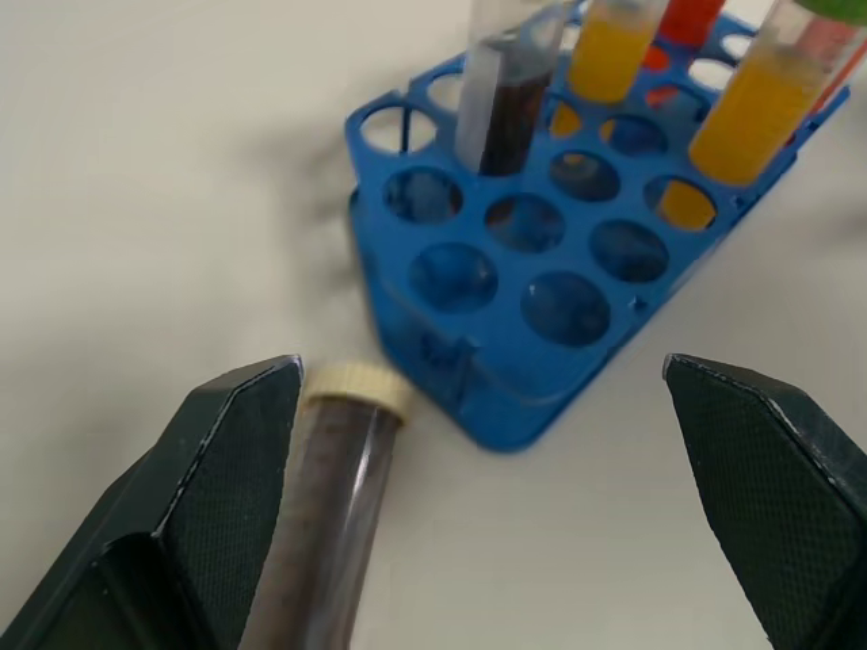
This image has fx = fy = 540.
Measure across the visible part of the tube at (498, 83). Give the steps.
Physical span ≈ 2.5 cm
Edges: (464, 79), (544, 90)
Span in the image = √((544 - 464)² + (90 - 79)²) = 81 px
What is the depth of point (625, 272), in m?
0.186
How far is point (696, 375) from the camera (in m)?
0.092
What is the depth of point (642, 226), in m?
0.185
